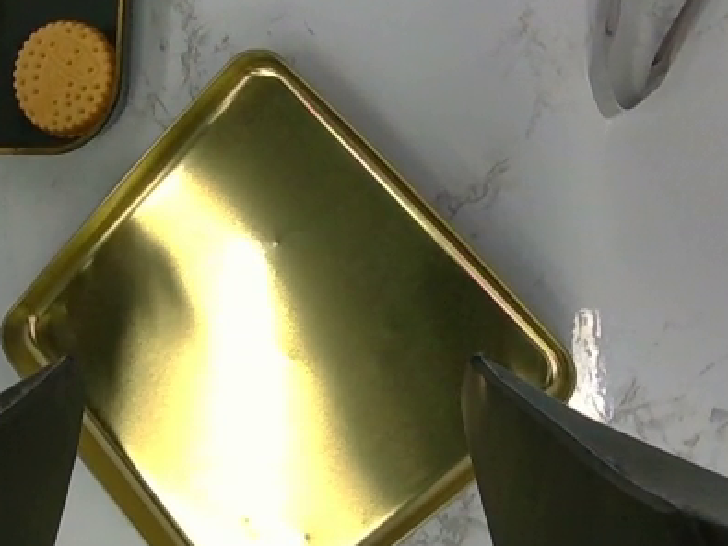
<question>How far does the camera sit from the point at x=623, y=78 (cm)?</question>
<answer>Around 26.2 centimetres</answer>
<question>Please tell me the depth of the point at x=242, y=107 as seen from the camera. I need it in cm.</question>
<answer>Around 28.4 centimetres</answer>
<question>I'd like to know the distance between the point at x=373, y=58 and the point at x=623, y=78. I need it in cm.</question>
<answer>Around 8.9 centimetres</answer>
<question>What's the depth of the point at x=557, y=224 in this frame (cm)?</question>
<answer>Around 26.8 centimetres</answer>
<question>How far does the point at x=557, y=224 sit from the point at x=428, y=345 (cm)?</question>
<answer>Around 6.4 centimetres</answer>
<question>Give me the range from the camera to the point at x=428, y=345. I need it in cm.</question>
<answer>Around 27.7 centimetres</answer>
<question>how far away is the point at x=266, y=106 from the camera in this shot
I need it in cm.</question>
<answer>Around 28.2 centimetres</answer>
